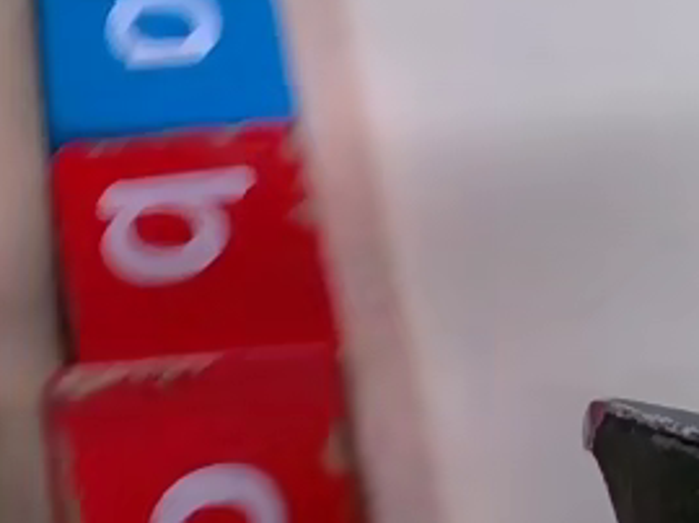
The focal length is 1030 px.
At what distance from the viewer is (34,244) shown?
0.406ft

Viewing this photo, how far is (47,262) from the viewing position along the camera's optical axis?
0.404 ft

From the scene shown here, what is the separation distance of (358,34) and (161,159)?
0.120ft

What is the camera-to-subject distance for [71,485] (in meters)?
0.11

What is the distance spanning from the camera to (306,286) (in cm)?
12.5

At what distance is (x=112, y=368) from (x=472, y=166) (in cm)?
5.8

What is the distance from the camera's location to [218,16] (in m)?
0.14

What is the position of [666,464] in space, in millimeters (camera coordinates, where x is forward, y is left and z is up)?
(92, -27, -18)

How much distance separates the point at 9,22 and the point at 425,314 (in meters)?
0.07

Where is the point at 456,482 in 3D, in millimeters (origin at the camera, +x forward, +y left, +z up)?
(126, -13, -27)

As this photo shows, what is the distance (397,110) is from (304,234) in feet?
0.09

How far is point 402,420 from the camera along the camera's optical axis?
123 millimetres

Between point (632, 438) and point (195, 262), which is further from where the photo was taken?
point (195, 262)

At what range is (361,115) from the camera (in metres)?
0.14

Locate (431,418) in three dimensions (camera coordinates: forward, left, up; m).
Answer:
(0.128, -0.010, -0.019)

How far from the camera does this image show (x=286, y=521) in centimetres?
11.1

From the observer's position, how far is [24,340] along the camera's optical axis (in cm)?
11.8

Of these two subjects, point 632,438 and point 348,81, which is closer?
point 632,438
